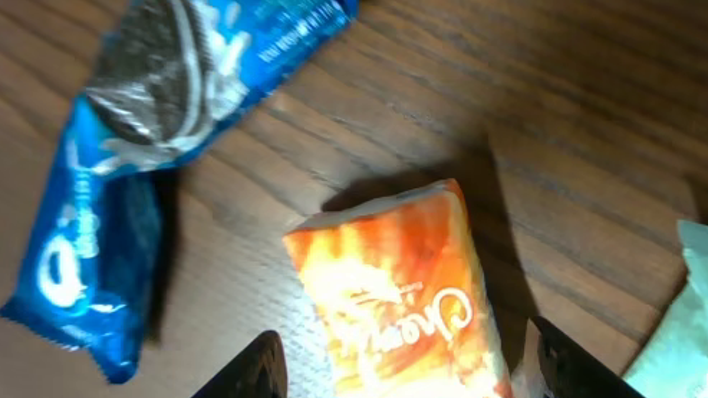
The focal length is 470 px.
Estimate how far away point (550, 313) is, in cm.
14.9
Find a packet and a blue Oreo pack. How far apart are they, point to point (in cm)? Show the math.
Packet: pixel (385, 259), depth ≈ 12.8 cm
Blue Oreo pack: pixel (244, 0), depth ≈ 12.3 cm
Difference across the image ≈ 7.9 cm
Depth difference = 12.8 - 12.3 = 0.5 cm
Total distance = sqrt(difference across the image^2 + depth difference^2) = sqrt(7.9^2 + 0.5^2) = 7.9 cm
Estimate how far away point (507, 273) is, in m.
0.15
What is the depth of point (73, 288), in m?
0.16
